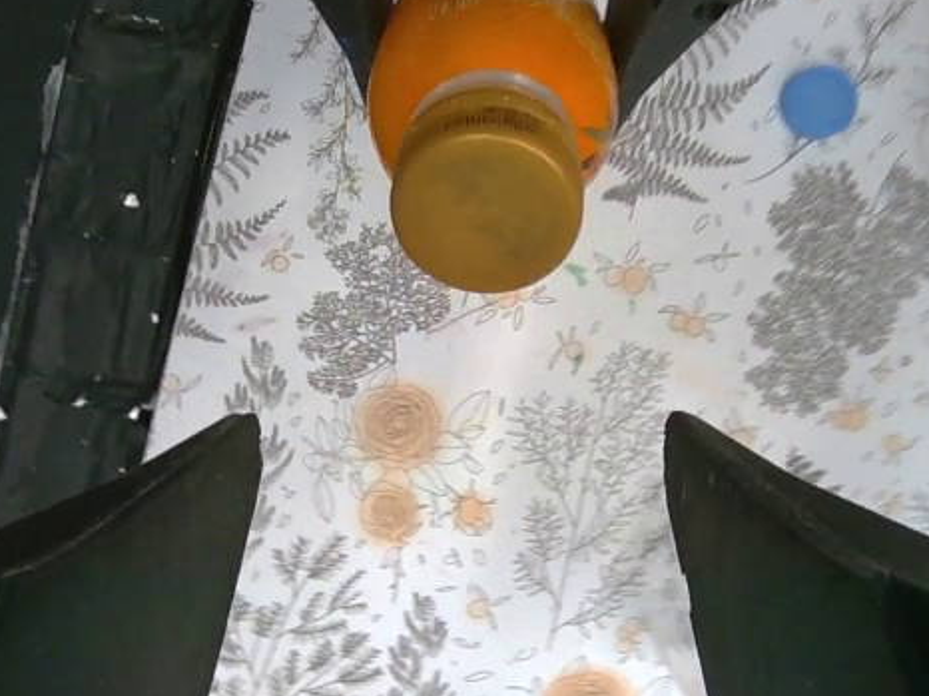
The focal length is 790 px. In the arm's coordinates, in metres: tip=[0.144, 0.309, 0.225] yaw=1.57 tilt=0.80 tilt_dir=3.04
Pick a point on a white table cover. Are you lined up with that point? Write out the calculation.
White table cover: at (487, 503)
Where the gripper would land, going straight down: (420, 339)
Error right in the picture ≈ 0.031 m
Error up in the picture ≈ -0.078 m
Picture right, in the arm's axes = (cos(yaw), sin(yaw)) = (cos(1.57), sin(1.57)) = (0.001, 1.000)
Picture up, in the arm's axes = (-sin(yaw), cos(yaw)) = (-1.000, 0.001)
Move = error right · picture right + error up · picture up = 0.031 · (0.001, 1.000) + (-0.078) · (-1.000, 0.001) = (0.078, 0.031) m
Target = tip + move = (0.144, 0.309) + (0.078, 0.031) = (0.222, 0.340) m
Length of the move = √(0.078² + 0.031²) = 0.084 m
Lined up (within 0.02 m)? 0.084 ≥ 0.02, so no
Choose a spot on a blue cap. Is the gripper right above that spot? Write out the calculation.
Blue cap: at (818, 100)
Where the gripper would land, going straight down: (420, 339)
Error right in the picture ≈ 0.182 m
Error up in the picture ≈ 0.110 m
Picture right, in the arm's axes = (cos(yaw), sin(yaw)) = (cos(1.57), sin(1.57)) = (0.001, 1.000)
Picture up, in the arm's axes = (-sin(yaw), cos(yaw)) = (-1.000, 0.001)
Move = error right · picture right + error up · picture up = 0.182 · (0.001, 1.000) + 0.110 · (-1.000, 0.001) = (-0.110, 0.182) m
Target = tip + move = (0.144, 0.309) + (-0.110, 0.182) = (0.034, 0.491) m
Length of the move = √((-0.110)² + 0.182²) = 0.213 m
Lined up (within 0.02 m)? 0.213 ≥ 0.02, so no
